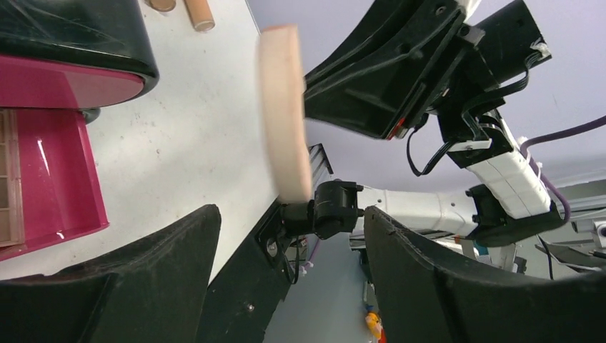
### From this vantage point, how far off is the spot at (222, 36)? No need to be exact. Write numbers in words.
Fifty-five centimetres

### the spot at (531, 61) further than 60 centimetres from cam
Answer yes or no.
No

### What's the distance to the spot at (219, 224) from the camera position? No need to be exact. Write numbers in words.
Fifteen centimetres

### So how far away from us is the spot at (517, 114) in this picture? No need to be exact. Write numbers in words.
Sixty-nine centimetres

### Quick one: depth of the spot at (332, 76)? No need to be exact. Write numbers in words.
Nineteen centimetres

